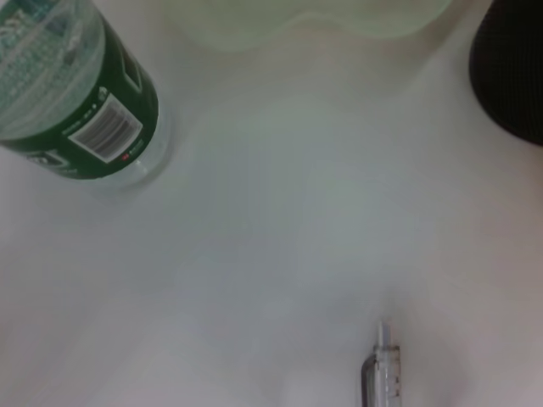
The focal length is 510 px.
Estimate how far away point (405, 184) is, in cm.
22.9
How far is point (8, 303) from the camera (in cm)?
23.2
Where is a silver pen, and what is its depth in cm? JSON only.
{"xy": [379, 377], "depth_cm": 20.9}
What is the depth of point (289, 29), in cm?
25.1
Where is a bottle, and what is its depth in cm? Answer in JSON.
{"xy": [68, 94], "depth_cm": 15.9}
